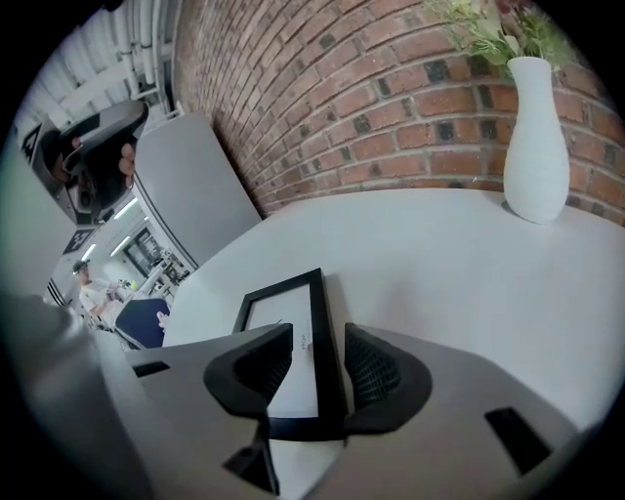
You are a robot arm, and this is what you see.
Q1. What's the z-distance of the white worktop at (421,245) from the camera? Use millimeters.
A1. It's about 164 mm away.

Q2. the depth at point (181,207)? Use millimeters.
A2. Estimated at 642 mm.

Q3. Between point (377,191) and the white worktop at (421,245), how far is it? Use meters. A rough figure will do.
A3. About 0.25 m apart.

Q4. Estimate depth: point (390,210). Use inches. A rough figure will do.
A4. Roughly 10 in.

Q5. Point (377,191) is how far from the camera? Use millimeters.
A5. It's 363 mm away.

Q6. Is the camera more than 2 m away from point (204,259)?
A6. No.

